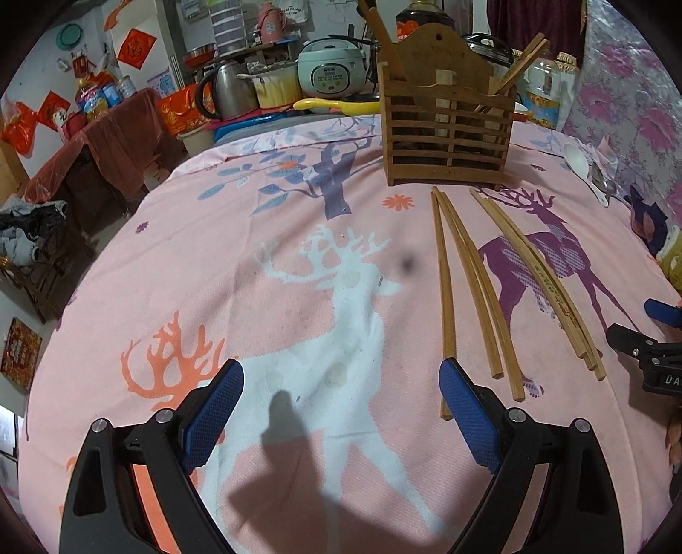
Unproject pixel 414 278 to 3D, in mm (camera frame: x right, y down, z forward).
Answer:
(49, -8, 175)

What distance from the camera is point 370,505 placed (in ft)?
0.294

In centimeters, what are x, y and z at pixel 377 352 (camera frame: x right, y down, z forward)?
(2.0, 3.5, 14.3)

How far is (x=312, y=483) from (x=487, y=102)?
1.105 feet

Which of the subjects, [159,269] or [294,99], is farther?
[294,99]

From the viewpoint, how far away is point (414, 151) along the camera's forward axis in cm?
24.0

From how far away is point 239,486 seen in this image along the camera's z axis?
0.096 meters

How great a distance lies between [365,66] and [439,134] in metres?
0.677

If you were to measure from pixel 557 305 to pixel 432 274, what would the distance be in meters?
0.102

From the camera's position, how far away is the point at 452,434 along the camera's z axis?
0.109 m

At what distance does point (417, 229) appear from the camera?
0.688 feet

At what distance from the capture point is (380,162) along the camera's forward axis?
0.999 feet

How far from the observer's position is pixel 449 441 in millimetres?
106

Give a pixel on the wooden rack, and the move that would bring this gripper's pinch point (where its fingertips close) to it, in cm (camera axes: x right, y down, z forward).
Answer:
(446,128), offset (10.6, -20.0, 8.5)

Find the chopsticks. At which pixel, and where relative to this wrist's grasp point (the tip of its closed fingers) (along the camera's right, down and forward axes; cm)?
[469, 281], offset (8.9, -4.1, 3.8)

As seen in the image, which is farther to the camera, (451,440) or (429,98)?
(429,98)

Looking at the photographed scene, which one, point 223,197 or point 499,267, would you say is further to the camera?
point 223,197

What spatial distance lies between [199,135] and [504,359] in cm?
195.5

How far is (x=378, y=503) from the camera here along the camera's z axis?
3.55 inches
